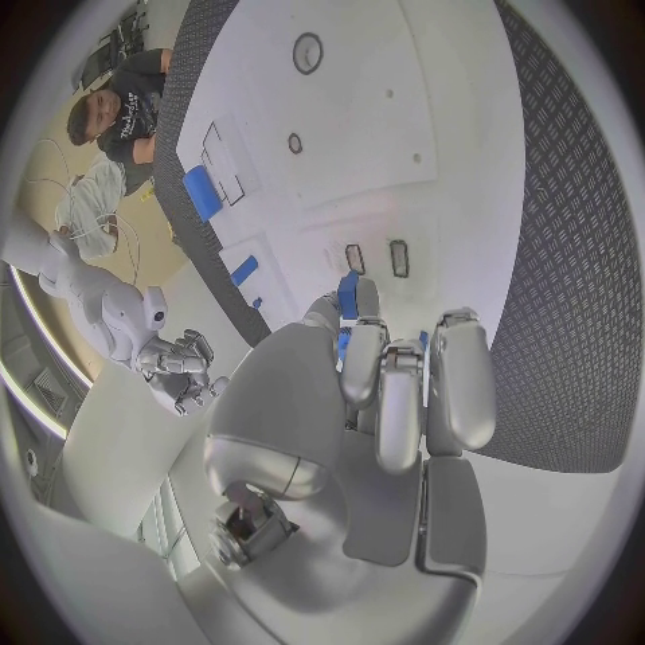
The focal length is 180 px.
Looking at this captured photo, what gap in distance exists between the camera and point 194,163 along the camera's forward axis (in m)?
0.186

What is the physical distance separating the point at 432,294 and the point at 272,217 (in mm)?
162

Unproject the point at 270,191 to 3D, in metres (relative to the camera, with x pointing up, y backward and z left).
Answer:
(0.103, -0.153, 0.052)

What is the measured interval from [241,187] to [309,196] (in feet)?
0.243

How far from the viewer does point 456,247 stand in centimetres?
9.1

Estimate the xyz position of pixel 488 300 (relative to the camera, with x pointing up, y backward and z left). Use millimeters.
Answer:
(14, -93, -109)

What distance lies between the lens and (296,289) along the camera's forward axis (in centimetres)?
22.8

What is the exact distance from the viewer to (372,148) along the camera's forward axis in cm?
8.4

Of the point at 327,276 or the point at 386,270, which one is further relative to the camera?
the point at 327,276

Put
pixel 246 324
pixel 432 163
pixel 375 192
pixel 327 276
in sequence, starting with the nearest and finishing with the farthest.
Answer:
pixel 432 163 → pixel 375 192 → pixel 327 276 → pixel 246 324

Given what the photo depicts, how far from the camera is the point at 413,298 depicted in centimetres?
13.2

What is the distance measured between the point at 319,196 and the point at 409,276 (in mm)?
82

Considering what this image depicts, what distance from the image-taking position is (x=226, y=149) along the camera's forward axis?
12.5 cm

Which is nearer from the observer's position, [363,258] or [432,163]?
[432,163]

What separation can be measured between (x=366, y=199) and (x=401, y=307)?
0.074 metres

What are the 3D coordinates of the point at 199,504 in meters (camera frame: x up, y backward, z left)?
(-1.012, -0.869, 0.885)

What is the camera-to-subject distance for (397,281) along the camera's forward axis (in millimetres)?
132

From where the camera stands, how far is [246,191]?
0.149m

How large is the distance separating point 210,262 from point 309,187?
16.02 inches

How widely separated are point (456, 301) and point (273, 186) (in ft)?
0.562

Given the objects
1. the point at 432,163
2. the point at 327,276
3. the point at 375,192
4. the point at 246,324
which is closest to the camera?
the point at 432,163

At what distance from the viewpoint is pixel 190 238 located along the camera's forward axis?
40.4cm
